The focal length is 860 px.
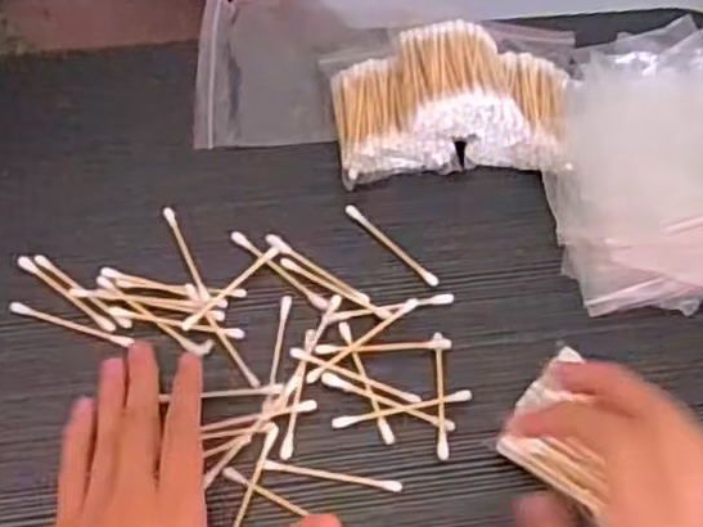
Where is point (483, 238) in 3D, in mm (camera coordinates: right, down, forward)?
(74, -14, 479)

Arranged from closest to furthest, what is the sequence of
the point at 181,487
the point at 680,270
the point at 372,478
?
the point at 181,487
the point at 372,478
the point at 680,270

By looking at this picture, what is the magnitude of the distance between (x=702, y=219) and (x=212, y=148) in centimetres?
28.2

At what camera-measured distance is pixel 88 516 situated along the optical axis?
0.37 meters

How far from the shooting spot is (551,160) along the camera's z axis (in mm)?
488

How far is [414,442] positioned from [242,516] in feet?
0.29

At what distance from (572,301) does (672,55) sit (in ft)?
0.54

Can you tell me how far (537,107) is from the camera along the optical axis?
50.0 centimetres

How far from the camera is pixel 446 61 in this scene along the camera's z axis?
1.604 feet

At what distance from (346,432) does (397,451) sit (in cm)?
2.7

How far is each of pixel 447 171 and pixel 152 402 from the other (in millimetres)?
214

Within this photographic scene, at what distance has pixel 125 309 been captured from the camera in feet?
1.49

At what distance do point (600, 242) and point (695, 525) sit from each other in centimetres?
19.4

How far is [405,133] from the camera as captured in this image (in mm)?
489

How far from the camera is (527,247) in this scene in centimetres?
47.2

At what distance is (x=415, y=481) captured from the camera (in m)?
0.41

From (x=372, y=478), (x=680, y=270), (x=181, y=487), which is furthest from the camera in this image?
(x=680, y=270)

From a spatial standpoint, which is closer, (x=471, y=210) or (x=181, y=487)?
(x=181, y=487)

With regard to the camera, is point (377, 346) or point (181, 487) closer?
point (181, 487)

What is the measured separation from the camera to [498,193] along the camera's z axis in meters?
0.49

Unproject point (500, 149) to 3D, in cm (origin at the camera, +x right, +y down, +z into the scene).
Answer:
(8.7, -6.6, 49.9)

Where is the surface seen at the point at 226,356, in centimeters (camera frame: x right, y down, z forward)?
(-6.4, 4.7, 43.8)

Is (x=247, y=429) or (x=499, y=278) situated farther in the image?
(x=499, y=278)
